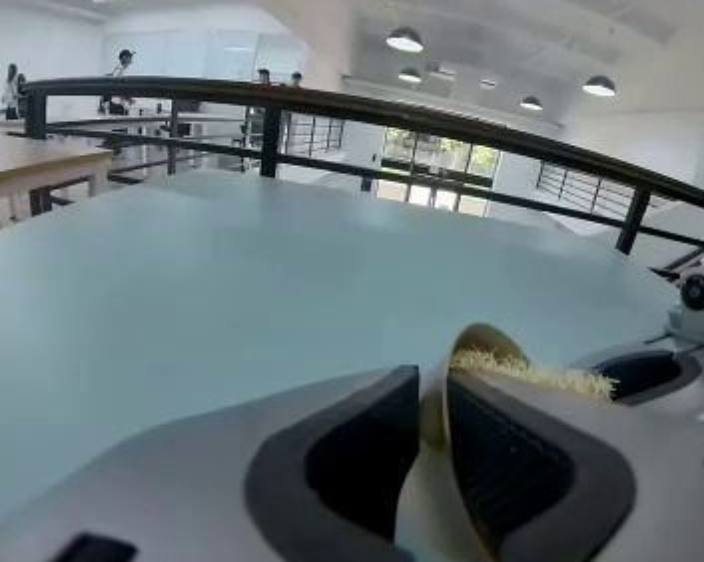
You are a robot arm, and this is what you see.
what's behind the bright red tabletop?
the tabletop is pale blue, not red; a dark railing is behind it
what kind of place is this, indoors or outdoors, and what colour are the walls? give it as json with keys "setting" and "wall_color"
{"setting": "indoors", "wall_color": "white"}
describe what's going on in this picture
a gripper with dark, rounded fingers is holding a tan, curved object over a pale blue surface, with some pale shredded-looking stuff next to it. behind a dark railing there's a bright white room with tables, a few people and dome-shaped hanging lamps. glass doors at the back show greenery outside.
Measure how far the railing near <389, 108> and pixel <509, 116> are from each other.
5.725 metres
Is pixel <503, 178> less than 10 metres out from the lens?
yes
